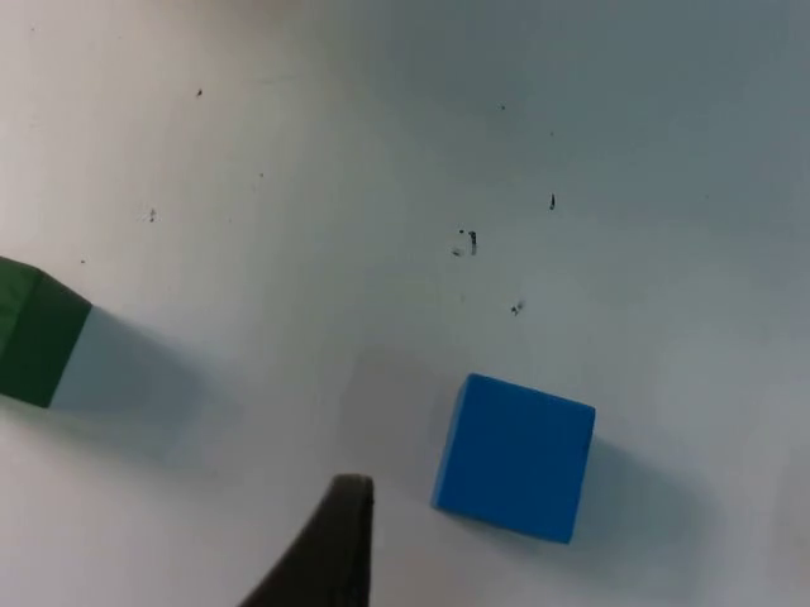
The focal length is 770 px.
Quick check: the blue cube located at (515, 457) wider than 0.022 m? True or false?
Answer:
True.
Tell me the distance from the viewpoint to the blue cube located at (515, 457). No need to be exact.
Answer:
0.28 m.
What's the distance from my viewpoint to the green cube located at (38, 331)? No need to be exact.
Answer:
0.30 m.
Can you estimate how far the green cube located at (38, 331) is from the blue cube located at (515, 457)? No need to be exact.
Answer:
0.19 m.
